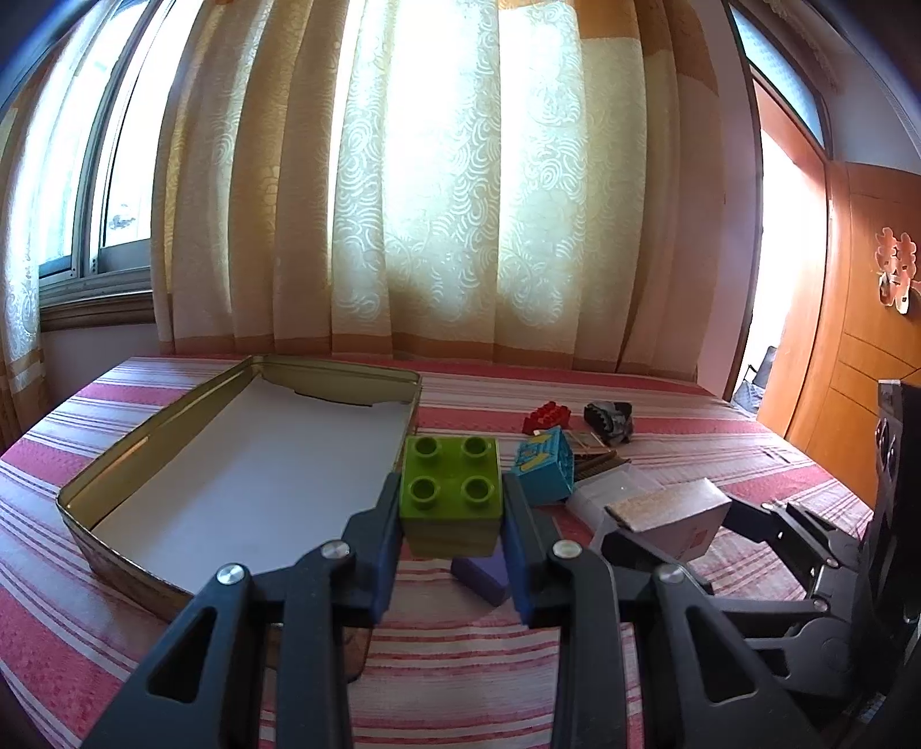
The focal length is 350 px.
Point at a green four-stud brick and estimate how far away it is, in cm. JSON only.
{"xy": [451, 490], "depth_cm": 10.2}
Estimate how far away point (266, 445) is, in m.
0.271
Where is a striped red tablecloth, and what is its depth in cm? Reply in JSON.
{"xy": [461, 663], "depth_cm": 13.4}
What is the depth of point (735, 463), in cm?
34.4
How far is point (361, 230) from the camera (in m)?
0.433
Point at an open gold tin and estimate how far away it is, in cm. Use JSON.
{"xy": [346, 385], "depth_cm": 36.4}
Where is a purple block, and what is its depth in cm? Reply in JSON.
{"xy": [481, 577], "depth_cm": 17.2}
